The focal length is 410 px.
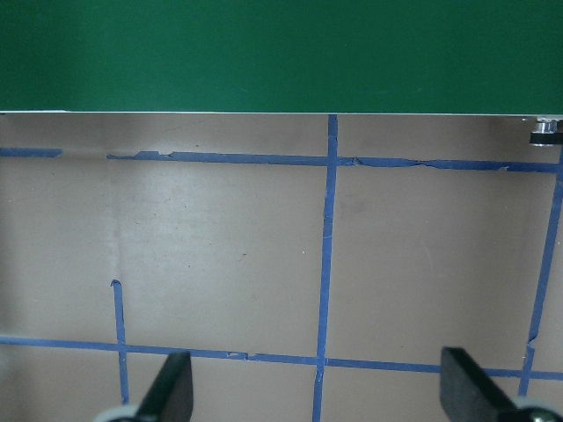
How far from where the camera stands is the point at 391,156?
43.5cm

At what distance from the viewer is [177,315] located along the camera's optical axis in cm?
49.4

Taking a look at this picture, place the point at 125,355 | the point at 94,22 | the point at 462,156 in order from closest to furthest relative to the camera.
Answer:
the point at 94,22, the point at 462,156, the point at 125,355

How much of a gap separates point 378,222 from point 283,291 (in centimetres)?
13.5

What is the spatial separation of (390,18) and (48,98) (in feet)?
1.017

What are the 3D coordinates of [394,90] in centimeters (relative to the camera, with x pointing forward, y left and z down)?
(35.0, -9.5, -10.3)

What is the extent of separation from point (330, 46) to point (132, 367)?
0.440 m

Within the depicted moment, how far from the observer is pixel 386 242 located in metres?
0.455

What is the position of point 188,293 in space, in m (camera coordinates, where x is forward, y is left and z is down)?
(0.486, 0.112, 0.098)

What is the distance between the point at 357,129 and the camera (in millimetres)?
432

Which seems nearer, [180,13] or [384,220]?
[180,13]

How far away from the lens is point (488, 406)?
0.362 feet

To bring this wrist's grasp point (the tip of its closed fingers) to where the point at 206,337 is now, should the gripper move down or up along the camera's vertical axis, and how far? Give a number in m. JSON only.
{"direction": "down", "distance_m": 0.096}

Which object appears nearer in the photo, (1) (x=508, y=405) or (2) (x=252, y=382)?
(1) (x=508, y=405)

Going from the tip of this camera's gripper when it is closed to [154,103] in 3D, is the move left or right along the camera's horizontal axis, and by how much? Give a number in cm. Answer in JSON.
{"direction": "left", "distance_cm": 12.7}

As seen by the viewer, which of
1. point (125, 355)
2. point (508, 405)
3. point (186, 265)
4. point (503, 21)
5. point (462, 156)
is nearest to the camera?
point (508, 405)

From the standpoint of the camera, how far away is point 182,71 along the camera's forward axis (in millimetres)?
359

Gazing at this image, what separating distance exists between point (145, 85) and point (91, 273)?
250mm

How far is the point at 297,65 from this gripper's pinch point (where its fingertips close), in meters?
0.265

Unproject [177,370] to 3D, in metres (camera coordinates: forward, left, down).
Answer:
(0.130, 0.034, 0.051)

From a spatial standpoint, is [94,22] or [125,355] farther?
[125,355]

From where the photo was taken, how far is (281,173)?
1.469 feet

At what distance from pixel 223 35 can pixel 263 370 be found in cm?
37.8

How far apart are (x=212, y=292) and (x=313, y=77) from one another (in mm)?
272

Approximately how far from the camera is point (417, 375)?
1.596ft

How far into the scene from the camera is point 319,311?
18.85 inches

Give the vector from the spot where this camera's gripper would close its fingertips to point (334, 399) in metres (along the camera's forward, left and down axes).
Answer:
(0.341, -0.051, 0.174)
